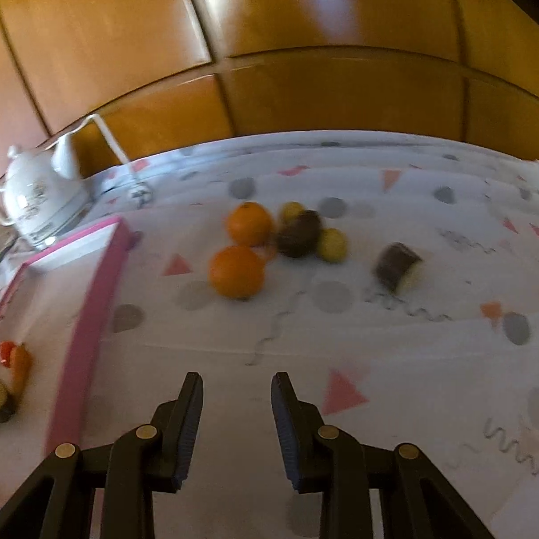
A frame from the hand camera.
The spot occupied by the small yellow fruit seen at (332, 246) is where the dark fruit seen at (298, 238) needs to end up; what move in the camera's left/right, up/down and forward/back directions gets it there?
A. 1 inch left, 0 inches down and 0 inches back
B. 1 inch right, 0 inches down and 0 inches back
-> B
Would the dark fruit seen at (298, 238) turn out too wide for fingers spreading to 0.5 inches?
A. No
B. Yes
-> B
